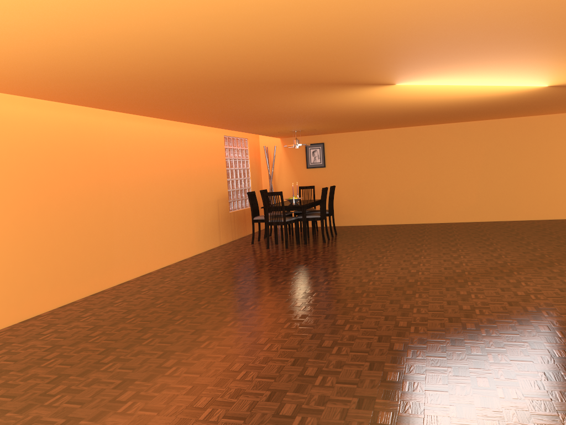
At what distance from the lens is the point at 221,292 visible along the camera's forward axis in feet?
14.7

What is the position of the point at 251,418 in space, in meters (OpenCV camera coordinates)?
(-0.14, 0.89, 2.12)

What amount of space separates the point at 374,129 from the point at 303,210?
249 cm

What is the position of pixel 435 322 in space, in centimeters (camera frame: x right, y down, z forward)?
(100, 73, 323)

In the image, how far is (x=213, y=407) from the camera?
225 cm

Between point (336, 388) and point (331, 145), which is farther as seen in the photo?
point (331, 145)

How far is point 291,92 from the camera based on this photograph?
408 cm

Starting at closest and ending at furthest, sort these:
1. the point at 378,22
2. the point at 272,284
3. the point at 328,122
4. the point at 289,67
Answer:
the point at 378,22
the point at 289,67
the point at 272,284
the point at 328,122

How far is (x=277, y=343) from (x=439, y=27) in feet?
6.57

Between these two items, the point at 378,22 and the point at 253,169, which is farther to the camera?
the point at 253,169

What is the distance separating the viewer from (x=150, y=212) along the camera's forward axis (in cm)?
577

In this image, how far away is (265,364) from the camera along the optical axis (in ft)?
8.89

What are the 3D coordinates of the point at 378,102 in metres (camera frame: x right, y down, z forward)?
(0.99, -1.14, 5.11)

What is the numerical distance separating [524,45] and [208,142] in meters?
5.07

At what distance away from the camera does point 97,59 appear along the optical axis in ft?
8.58

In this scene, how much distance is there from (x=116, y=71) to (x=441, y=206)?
6.85 meters

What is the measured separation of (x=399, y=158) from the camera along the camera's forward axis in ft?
28.6

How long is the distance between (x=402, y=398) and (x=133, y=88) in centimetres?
266

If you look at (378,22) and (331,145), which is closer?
(378,22)

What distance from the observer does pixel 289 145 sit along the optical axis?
25.4 ft

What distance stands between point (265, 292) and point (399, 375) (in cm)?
206

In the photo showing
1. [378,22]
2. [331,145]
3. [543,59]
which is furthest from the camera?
[331,145]

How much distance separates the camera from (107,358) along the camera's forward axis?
9.76ft
